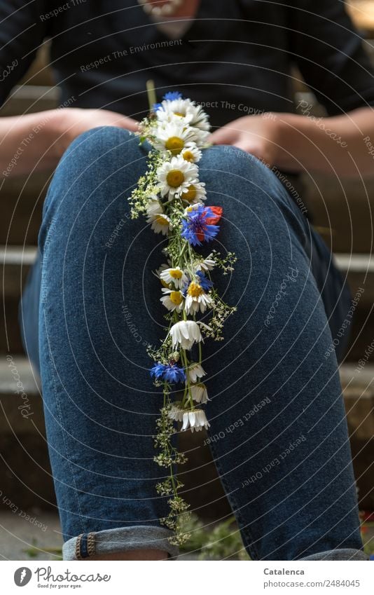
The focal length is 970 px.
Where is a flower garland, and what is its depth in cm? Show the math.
Pixel: (181, 277)
Edge pixels: (178, 95), (185, 540)
Size in the image = √((185 - 178)² + (540 - 95)²) = 445 px
True size ≈ 51.0 cm
Depth = focal length · true size / size in the image = 970 · 51.0 / 445 = 111.2 cm
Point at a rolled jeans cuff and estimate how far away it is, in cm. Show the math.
Pixel: (118, 542)
Edge pixels: (62, 547), (173, 533)
Size in the image = √((173 - 62)² + (547 - 533)²) = 112 px
True size ≈ 11.9 cm
Depth = focal length · true size / size in the image = 970 · 11.9 / 112 = 103.1 cm
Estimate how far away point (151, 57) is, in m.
1.437
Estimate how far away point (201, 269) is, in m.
1.105
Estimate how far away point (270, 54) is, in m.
1.471
